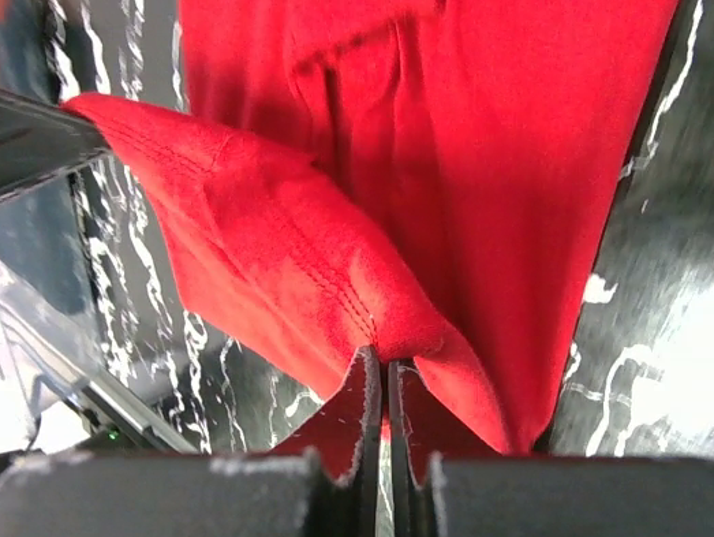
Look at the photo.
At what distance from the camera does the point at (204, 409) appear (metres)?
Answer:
0.444
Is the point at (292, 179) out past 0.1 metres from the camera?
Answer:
yes
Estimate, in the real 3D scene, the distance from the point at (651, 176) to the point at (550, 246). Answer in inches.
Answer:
1.6
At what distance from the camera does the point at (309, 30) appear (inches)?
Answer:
8.8
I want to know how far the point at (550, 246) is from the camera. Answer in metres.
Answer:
0.196
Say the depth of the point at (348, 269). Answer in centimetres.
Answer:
17.1
